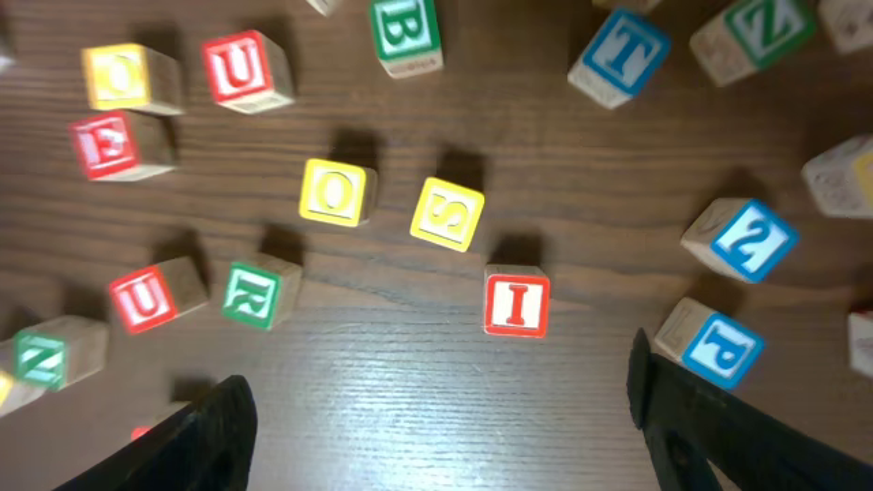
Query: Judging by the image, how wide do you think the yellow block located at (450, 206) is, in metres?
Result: 0.030
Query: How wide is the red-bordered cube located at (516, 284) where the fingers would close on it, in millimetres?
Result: 31
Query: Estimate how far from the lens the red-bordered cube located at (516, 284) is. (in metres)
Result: 0.217
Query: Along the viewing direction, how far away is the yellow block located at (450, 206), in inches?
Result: 8.4
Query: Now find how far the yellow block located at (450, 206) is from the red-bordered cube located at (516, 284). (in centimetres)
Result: 5.0
